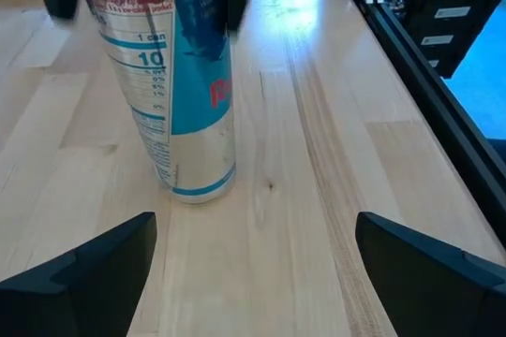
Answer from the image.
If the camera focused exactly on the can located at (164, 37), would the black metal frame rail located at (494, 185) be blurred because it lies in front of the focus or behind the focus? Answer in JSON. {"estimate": "behind the focus"}
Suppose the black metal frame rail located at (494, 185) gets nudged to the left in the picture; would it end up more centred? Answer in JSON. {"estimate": "yes"}
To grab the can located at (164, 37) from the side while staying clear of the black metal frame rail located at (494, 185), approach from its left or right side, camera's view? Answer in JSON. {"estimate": "left"}
